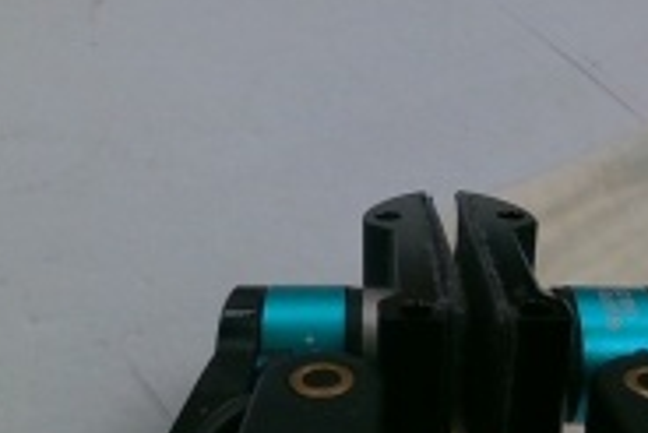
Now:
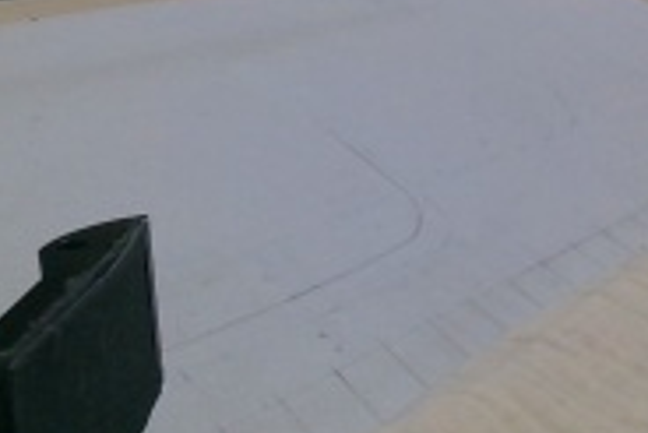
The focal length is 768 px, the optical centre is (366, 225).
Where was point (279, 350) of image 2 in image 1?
out of view
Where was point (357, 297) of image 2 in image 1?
hidden
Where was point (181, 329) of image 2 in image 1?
hidden
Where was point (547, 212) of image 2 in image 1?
out of view
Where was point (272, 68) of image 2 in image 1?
out of view
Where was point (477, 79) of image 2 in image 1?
out of view
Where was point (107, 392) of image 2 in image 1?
on the gripper
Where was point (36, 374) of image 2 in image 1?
on the gripper
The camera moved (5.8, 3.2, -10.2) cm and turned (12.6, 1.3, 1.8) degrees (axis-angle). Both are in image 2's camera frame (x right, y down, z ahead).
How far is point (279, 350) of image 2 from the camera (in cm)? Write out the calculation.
In image 1: out of view, so can't triangulate
Depth by eye ~ 23.1 cm
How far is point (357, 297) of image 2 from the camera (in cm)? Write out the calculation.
In image 1: hidden, so can't triangulate
Depth by eye ~ 25.5 cm
